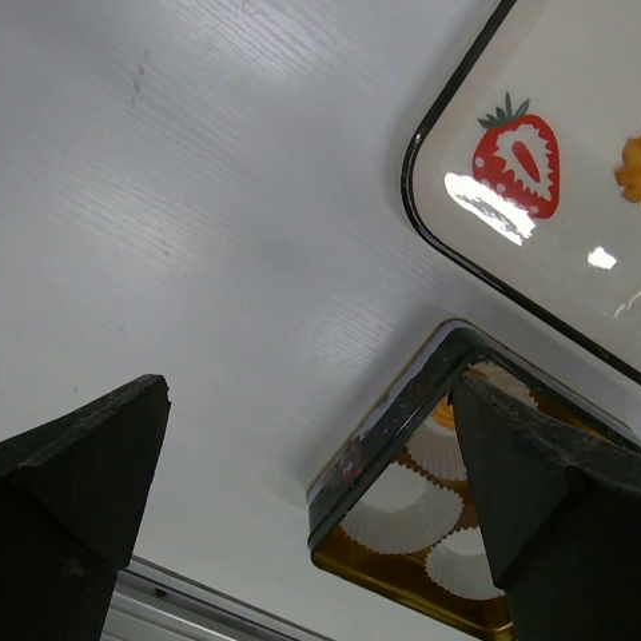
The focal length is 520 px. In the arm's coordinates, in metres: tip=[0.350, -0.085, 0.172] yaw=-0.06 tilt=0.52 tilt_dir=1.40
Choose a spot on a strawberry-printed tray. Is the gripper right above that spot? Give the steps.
Strawberry-printed tray: pixel (580, 163)
Where the gripper would land: (302, 255)
Offset right in the image ≈ 0.151 m
Offset up in the image ≈ 0.049 m
Image right, in the arm's axes = (cos(yaw), sin(yaw)) = (cos(-0.06), sin(-0.06)) = (0.998, -0.060)
Image up, in the arm's axes = (-sin(yaw), cos(yaw)) = (0.060, 0.998)
Move = offset right × image right + offset up × image up = 0.151 × (0.998, -0.060) + 0.049 × (0.060, 0.998) = (0.154, 0.040) m
Goal = tip + move = (0.350, -0.085) + (0.154, 0.040) = (0.504, -0.045) m
Length of the move = √(0.154² + 0.040²) = 0.159 m
Lined up (within 0.02 m)? 0.159 ≥ 0.02, so no
